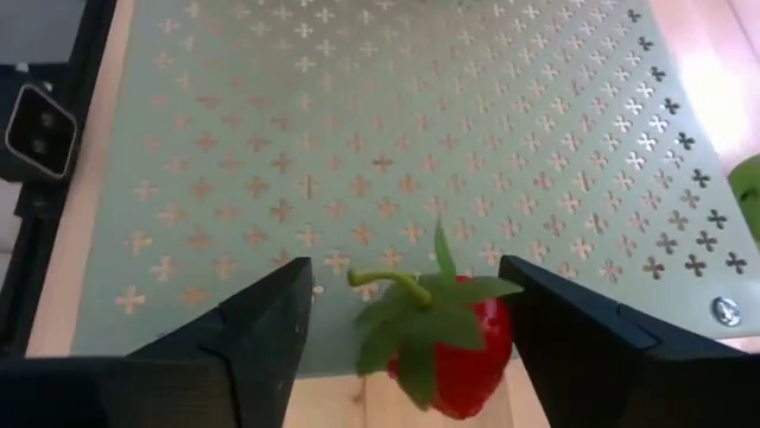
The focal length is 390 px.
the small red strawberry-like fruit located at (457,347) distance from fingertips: 29 mm
